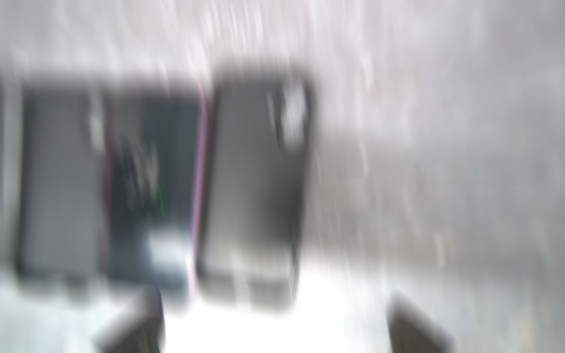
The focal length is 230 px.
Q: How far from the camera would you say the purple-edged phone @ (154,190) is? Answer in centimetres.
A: 16.8 cm
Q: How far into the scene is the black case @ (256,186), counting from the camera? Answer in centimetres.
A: 16.8 cm
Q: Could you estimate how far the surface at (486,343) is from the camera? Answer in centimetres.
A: 16.1 cm
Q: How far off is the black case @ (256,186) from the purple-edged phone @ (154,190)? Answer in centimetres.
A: 7.6 cm
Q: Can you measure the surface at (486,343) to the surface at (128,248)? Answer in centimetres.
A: 26.4 cm
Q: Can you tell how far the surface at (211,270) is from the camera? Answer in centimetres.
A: 17.0 cm
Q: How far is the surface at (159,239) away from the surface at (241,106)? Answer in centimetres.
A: 11.1 cm
